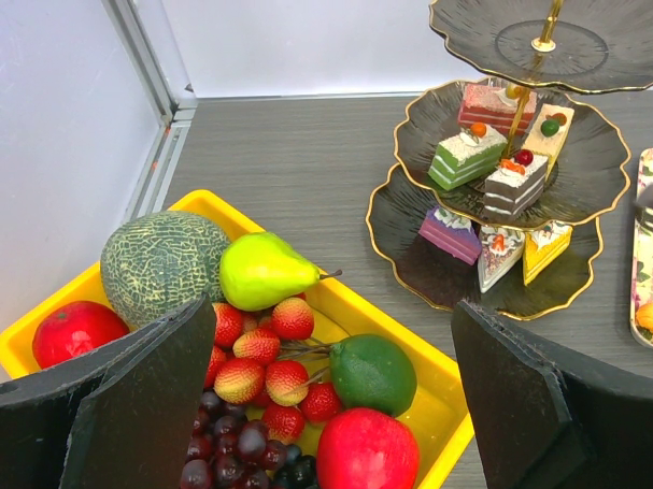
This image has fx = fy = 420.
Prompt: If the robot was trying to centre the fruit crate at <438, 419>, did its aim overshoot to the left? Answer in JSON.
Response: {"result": "yes"}

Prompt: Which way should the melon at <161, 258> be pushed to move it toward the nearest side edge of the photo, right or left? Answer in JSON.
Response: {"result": "left"}

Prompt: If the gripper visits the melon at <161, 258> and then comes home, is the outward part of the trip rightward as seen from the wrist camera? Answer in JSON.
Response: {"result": "no"}

